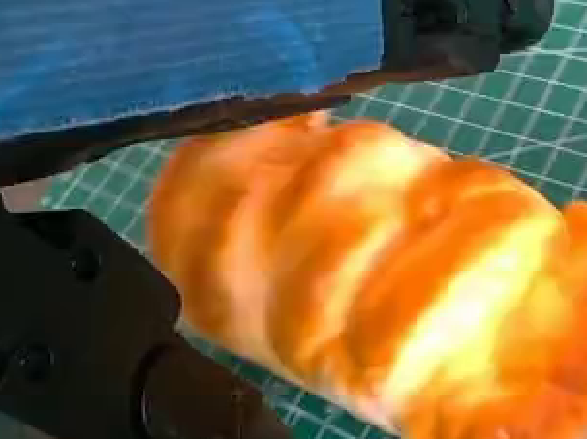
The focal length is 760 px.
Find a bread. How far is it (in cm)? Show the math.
Pixel: (400, 277)
Endpoints: (334, 401), (452, 157)
Size in the image = √((452 − 334)² + (401 − 157)²) = 271 px
Actual size ≈ 5.7 cm
Distance from the camera = focal length × actual size / size in the image = 760 × 5.7 / 271 = 16.0 cm
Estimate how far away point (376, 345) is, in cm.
14.3
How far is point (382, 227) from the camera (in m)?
0.15
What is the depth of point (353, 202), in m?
0.16
